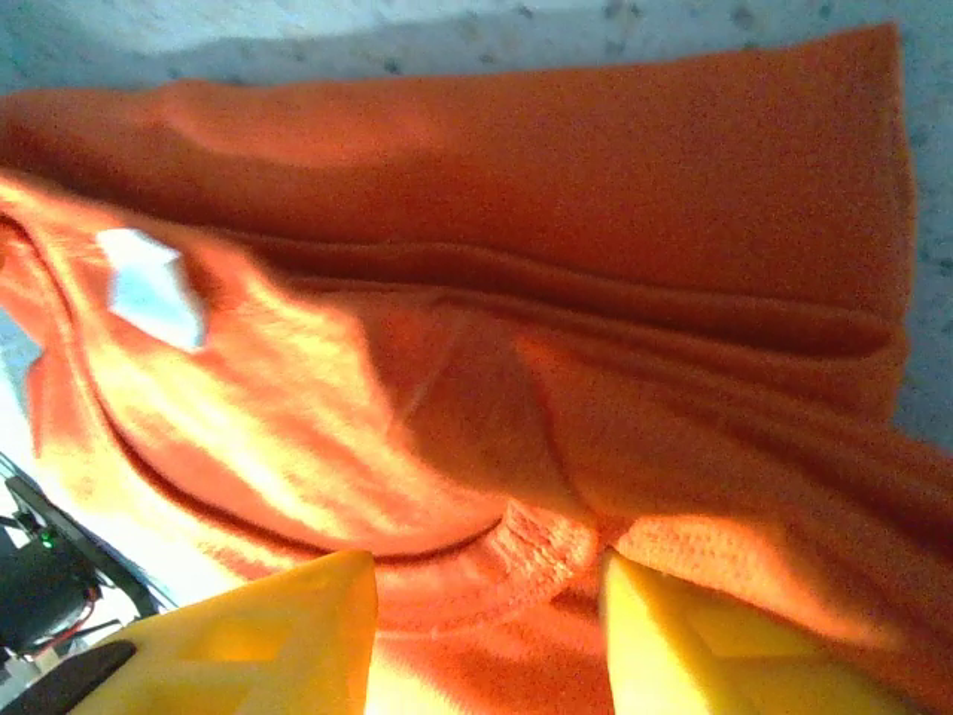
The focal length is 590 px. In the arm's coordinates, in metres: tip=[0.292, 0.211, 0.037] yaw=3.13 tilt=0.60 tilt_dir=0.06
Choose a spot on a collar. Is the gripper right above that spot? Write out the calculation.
Collar: at (520, 544)
Spot straight below the gripper: (503, 561)
Gap right in the picture ≈ 0.002 m
Gap up in the picture ≈ 0.004 m
Picture right, in the arm's axes = (cos(yaw), sin(yaw)) = (cos(3.13), sin(3.13)) = (-1.000, 0.012)
Picture up, in the arm's axes = (-sin(yaw), cos(yaw)) = (-0.012, -1.000)
Move = gap right * picture right + gap up * picture up = 0.002 * (-1.000, 0.012) + 0.004 * (-0.012, -1.000) = (-0.002, -0.004) m
New position = tip + move = (0.292, 0.211) + (-0.002, -0.004) = (0.290, 0.207) m
Length of the move = sqrt((-0.002)^2 + (-0.004)^2) = 0.004 m
Lined up (within 0.02 m)? 0.004 < 0.02, so yes
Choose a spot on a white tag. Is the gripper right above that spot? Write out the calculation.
White tag: at (151, 285)
Spot straight below the gripper: (503, 561)
Gap right in the picture ≈ -0.064 m
Gap up in the picture ≈ 0.039 m
Picture right, in the arm's axes = (cos(yaw), sin(yaw)) = (cos(3.13), sin(3.13)) = (-1.000, 0.012)
Picture up, in the arm's axes = (-sin(yaw), cos(yaw)) = (-0.012, -1.000)
Move = gap right * picture right + gap up * picture up = -0.064 * (-1.000, 0.012) + 0.039 * (-0.012, -1.000) = (0.064, -0.040) m
New position = tip + move = (0.292, 0.211) + (0.064, -0.040) = (0.356, 0.171) m
Length of the move = sqrt(0.064^2 + (-0.040)^2) = 0.075 m
Lined up (within 0.02 m)? 0.075 >= 0.02, so no
